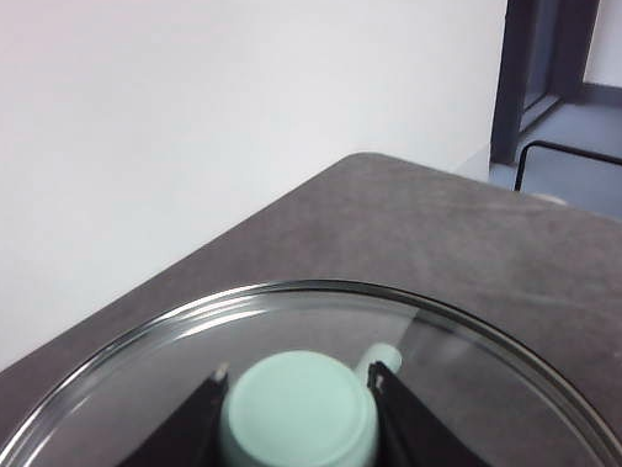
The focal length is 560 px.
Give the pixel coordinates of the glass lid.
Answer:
[536,369]

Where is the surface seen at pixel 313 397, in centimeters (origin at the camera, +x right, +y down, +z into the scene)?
(0.0, 3.1, 10.3)

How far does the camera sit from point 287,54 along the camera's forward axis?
808 mm

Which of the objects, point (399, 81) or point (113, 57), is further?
point (399, 81)

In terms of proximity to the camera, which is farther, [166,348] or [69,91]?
[69,91]

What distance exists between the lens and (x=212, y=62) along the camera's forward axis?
0.71 m

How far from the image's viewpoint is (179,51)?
662 mm

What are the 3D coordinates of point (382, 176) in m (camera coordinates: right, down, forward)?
(0.119, -0.095, 0.941)

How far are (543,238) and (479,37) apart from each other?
2.199 ft

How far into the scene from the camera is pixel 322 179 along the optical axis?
0.94 meters

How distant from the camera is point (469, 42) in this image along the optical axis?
4.085ft

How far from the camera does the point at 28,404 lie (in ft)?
1.88

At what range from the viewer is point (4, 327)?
0.60 metres

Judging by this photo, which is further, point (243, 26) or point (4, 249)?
point (243, 26)

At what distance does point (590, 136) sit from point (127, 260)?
2.68 m

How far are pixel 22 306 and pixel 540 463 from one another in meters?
0.61

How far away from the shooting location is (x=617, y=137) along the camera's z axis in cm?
276.2
